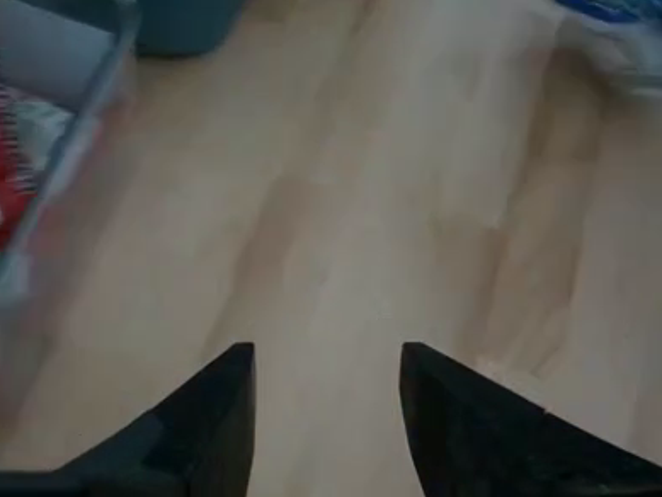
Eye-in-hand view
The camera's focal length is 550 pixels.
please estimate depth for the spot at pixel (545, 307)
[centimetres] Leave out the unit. 32.3
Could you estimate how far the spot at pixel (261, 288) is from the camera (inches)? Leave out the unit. 11.3
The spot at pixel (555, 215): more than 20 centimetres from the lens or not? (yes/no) Yes
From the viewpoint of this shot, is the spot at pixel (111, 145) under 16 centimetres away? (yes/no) No
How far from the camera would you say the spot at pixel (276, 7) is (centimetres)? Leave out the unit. 37.8
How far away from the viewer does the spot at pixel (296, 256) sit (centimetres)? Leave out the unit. 30.0
